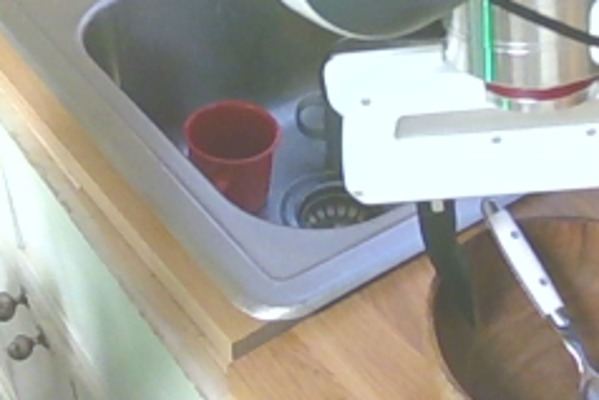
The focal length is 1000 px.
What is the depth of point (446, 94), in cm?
46.9
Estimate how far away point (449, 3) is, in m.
0.362
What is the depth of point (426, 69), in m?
0.468
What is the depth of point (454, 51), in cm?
45.3
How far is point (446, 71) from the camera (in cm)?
46.6
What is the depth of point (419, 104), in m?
0.474
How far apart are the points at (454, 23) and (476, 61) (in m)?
0.020
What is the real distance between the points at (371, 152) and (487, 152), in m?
0.056
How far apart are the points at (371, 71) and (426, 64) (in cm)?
2.6
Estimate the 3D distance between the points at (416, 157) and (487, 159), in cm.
3.4
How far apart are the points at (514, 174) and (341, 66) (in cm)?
10.0
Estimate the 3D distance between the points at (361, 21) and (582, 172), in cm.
18.1
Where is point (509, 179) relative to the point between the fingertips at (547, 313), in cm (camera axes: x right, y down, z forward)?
-3.6, -8.0, -6.6
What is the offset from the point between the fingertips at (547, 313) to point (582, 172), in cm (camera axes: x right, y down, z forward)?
-0.2, -8.5, -7.3
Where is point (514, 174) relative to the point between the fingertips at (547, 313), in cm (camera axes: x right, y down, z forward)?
-3.4, -8.3, -6.8
